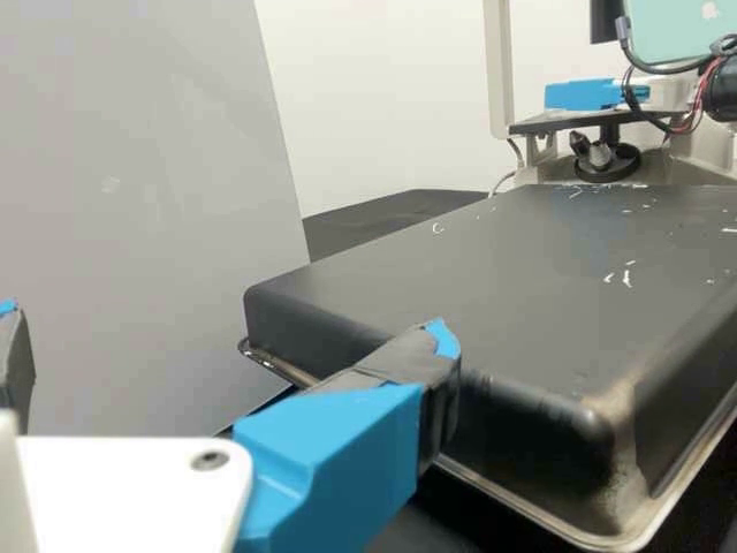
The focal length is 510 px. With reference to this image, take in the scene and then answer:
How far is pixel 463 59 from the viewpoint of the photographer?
46.94 inches

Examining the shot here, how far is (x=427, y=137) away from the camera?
1323mm

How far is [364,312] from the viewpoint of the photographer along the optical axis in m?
0.288

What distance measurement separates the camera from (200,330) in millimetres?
390

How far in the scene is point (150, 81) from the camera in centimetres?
34.4

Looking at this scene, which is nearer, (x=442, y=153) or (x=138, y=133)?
(x=138, y=133)

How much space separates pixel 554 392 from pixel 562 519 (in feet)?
0.146

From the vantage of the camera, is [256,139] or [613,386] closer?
[613,386]

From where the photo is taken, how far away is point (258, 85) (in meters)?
0.398

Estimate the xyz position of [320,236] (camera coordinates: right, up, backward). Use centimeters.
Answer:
(-9.5, 8.7, -107.1)

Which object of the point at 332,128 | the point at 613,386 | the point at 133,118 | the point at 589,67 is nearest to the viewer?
the point at 613,386

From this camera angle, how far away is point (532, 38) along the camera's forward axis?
3.405ft

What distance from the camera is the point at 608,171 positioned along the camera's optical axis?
1.972 feet

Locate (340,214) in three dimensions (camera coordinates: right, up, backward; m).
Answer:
(-0.064, 0.157, -1.265)

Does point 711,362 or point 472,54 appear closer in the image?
point 711,362

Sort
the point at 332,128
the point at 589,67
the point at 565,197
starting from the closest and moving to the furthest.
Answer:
1. the point at 565,197
2. the point at 589,67
3. the point at 332,128

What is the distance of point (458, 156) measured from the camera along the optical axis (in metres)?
1.280

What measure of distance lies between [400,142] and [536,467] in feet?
4.198

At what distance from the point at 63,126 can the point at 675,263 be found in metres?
0.362

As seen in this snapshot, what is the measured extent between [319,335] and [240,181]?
16.1 cm

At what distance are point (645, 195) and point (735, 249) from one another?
0.153 meters

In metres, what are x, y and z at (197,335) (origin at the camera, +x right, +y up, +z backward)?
(-0.127, -0.043, -0.389)

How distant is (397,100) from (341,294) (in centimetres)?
113.6
